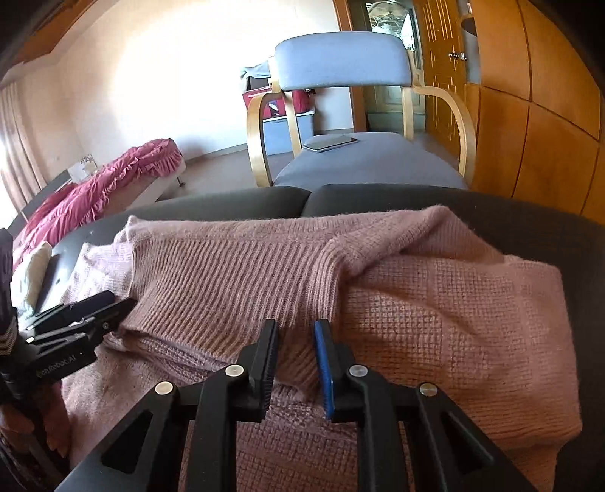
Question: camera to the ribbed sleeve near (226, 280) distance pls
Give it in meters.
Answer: 0.136

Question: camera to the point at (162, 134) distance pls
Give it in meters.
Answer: 2.054

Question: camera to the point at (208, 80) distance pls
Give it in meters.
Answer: 1.667

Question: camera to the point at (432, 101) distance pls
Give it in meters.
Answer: 1.633

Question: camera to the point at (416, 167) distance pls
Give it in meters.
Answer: 0.469

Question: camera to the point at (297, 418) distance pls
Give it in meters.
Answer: 0.095

